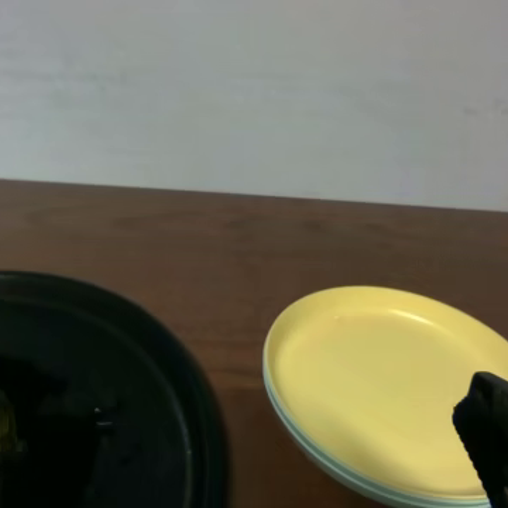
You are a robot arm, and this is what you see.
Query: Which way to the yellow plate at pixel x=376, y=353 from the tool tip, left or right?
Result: Right, no doubt.
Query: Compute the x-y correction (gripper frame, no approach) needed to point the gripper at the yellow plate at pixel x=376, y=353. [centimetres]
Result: Move 11.3 cm to the right and 14.4 cm down.
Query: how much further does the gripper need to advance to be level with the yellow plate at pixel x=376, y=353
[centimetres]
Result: About 21.5 cm.
